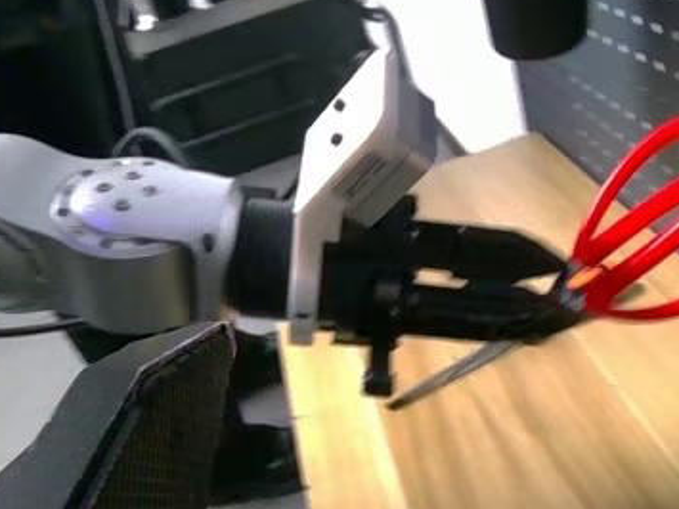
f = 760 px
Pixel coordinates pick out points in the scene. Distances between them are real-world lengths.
Checking: how far is pixel x=77, y=213 from pixel x=423, y=159? Roughly is fine. -> about 13 centimeters
Q: distance between pixel x=463, y=331 and pixel x=44, y=266? Roughly is fine. -> about 16 centimeters
What's the length of the vector from pixel x=613, y=39 to pixel x=127, y=450? Roughly is fine. -> about 50 centimeters
What distance separates pixel x=77, y=213 from the camera? Roughly is fine. -> about 29 centimeters
Work out which of pixel x=127, y=450 and pixel x=4, y=230 is closer to the camera. -> pixel x=127, y=450
